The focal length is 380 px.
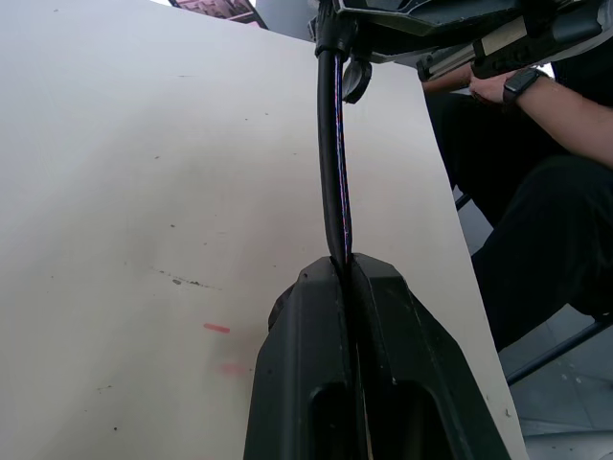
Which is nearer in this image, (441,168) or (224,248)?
(224,248)

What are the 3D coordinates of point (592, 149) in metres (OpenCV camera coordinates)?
(0.432, -0.119, 0.574)

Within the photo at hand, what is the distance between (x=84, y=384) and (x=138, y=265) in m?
0.058

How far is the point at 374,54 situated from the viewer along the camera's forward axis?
0.108 meters

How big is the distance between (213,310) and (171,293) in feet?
0.065

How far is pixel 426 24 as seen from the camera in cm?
9.9

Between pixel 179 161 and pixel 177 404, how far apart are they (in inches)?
6.19

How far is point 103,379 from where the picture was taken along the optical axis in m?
0.135

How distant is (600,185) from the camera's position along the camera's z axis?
1.736ft

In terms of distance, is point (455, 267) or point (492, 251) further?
point (492, 251)

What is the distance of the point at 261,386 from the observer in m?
0.062

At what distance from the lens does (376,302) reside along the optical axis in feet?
0.233

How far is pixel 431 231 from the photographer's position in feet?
0.842

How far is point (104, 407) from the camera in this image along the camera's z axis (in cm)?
12.9

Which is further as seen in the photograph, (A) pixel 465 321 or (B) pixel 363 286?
(A) pixel 465 321

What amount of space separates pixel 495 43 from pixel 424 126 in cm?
26.4

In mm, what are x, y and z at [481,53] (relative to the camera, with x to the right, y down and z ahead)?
(62, -62, 135)

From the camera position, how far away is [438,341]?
0.065 meters

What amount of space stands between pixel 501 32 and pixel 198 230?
0.160 m

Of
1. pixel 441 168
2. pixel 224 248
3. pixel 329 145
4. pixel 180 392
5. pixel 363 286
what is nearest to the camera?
pixel 363 286

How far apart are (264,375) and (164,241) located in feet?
0.476

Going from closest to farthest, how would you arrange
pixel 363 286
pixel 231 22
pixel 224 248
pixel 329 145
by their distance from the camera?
pixel 363 286
pixel 329 145
pixel 224 248
pixel 231 22

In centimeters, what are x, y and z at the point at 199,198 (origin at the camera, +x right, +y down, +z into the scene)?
(-6.4, -1.7, 22.3)
